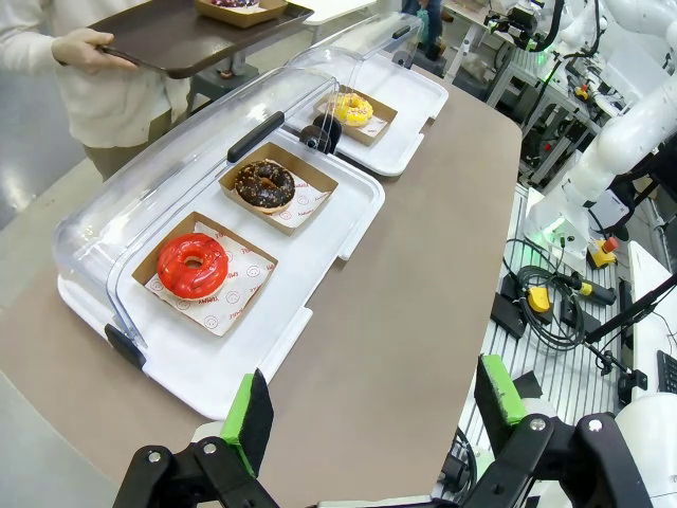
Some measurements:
true distance the surface at [529, 224] to the surface at [644, 270]: 46 cm.
the surface at [557, 340] vs the surface at [529, 224] nearer: The surface at [557, 340].
the surface at [221, 221]-the surface at [617, 388] closer to camera: The surface at [221, 221].
the surface at [281, 227] depth value: 53 cm.
